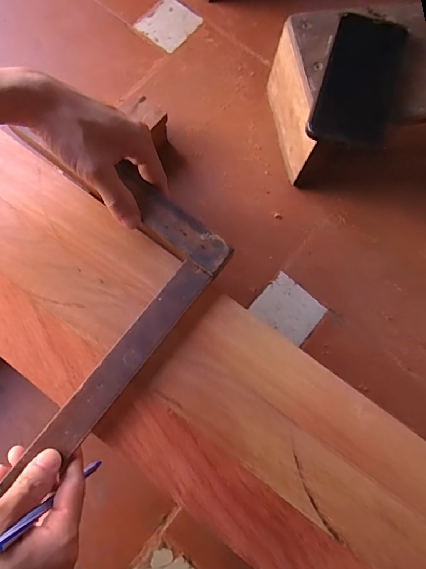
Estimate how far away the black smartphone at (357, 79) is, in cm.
42.3
